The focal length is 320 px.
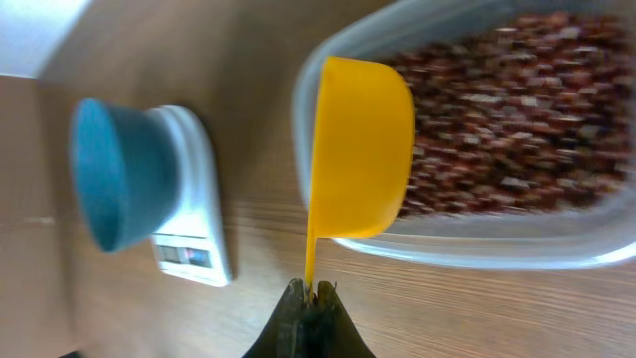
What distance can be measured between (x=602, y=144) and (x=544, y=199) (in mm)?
32

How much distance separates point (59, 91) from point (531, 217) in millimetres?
1001

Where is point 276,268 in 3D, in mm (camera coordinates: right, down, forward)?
(-39, 92, 330)

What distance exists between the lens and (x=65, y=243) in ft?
2.88

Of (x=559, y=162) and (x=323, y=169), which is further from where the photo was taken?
(x=559, y=162)

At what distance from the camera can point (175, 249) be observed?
0.42 meters

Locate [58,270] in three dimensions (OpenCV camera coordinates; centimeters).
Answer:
(-76.9, 27.7, 95.5)

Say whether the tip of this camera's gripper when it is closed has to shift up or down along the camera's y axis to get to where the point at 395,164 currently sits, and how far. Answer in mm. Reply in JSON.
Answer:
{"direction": "up", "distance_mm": 39}

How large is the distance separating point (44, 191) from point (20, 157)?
0.361 feet

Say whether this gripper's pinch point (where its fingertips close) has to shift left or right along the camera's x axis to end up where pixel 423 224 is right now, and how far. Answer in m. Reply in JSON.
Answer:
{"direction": "right", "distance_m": 0.063}

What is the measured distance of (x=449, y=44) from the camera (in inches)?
6.43

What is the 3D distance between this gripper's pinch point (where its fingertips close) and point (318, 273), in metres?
0.21

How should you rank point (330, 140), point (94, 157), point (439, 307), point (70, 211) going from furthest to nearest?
point (70, 211), point (94, 157), point (439, 307), point (330, 140)

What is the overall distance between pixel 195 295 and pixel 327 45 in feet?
1.30

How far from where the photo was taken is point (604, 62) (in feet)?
0.42

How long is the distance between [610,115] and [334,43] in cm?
12.6

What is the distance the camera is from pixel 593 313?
0.17 metres

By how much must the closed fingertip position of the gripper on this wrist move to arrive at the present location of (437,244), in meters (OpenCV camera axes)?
(0.057, -0.004, 0.056)

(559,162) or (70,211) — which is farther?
(70,211)

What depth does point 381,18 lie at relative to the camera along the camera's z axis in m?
0.15

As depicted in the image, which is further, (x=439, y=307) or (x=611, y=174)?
(x=439, y=307)

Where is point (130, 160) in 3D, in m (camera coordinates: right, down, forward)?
(-0.174, -0.017, 0.302)

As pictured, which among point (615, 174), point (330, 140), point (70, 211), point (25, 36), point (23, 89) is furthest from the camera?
point (23, 89)

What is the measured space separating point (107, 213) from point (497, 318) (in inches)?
17.06

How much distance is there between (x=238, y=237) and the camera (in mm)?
366

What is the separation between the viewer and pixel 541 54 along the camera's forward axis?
142mm

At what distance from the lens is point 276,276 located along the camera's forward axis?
1.085 feet
